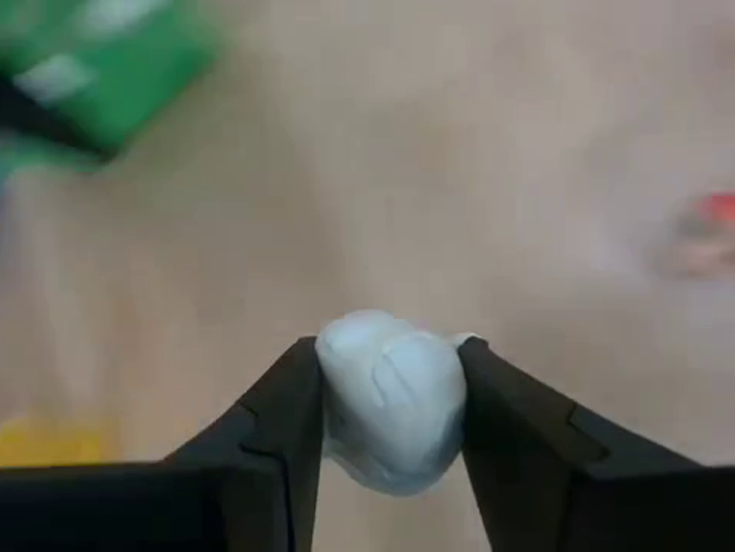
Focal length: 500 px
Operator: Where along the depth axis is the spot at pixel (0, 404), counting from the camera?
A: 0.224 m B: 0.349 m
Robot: B
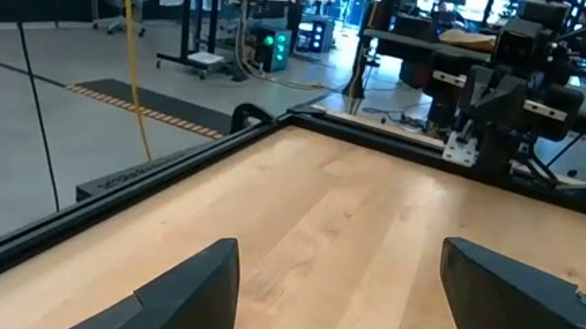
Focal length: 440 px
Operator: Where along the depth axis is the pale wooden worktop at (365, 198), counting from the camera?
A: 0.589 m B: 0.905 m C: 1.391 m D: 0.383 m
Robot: A
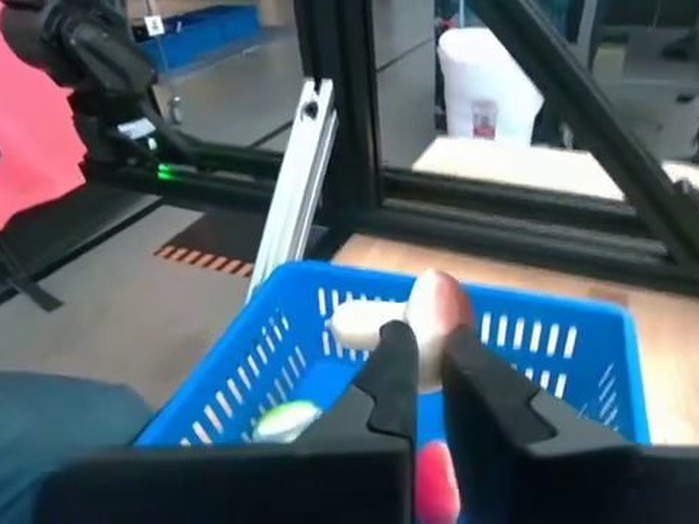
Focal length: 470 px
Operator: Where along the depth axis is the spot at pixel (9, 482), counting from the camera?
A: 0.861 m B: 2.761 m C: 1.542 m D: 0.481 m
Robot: D
